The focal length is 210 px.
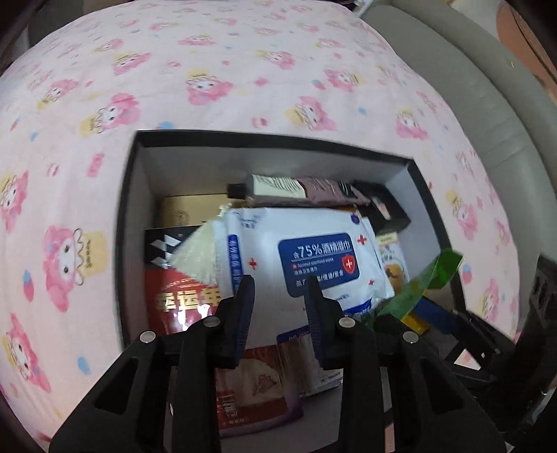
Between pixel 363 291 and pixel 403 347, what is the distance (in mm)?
117

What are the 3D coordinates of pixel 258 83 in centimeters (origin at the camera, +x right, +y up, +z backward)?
(-3.2, 25.0, -31.0)

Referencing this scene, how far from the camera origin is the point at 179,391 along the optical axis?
44 mm

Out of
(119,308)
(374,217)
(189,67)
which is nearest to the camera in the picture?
(119,308)

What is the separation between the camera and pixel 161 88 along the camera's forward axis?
0.785ft

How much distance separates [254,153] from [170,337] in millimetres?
142

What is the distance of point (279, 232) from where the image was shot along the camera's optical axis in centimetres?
16.2

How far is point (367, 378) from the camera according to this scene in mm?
49

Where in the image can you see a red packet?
(181, 296)

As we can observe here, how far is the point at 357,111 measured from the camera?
34.9 cm

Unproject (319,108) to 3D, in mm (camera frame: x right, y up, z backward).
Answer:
(73, 207, -327)

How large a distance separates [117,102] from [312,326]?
0.357 m

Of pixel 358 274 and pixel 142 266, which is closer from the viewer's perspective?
pixel 142 266

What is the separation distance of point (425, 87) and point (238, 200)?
2.350ft

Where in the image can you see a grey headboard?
(487, 115)

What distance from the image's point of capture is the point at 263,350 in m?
0.144

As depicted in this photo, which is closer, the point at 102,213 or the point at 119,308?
the point at 119,308

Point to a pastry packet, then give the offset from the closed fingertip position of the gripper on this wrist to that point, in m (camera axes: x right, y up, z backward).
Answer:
(251,383), offset (-0.019, -0.084, 0.001)

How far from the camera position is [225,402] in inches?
4.60

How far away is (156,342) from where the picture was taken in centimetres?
6.3
